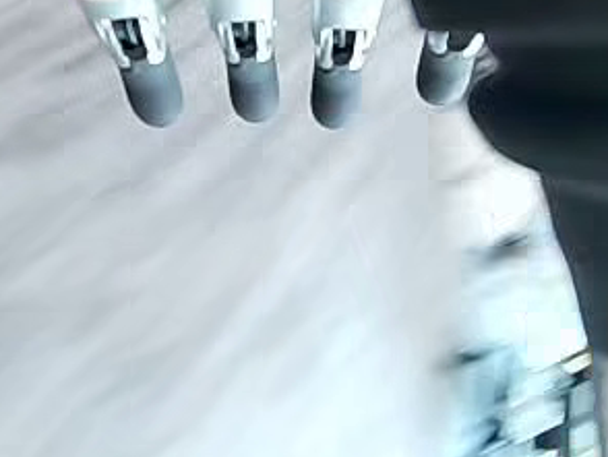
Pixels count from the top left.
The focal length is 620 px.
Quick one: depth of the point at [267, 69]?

The camera is 18.1 centimeters from the point at [267, 69].

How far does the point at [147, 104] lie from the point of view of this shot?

The point at [147, 104] sits about 16.1 centimeters away.

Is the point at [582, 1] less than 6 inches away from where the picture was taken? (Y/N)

Y

